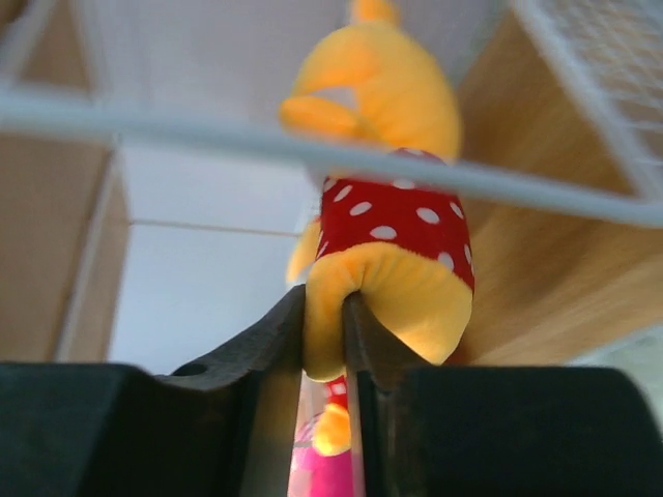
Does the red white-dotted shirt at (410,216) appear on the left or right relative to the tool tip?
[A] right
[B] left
A

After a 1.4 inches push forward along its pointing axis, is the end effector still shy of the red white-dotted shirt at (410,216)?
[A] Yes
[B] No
B

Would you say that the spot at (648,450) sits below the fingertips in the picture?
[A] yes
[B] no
A

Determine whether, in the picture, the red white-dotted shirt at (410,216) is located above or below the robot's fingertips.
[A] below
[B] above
B

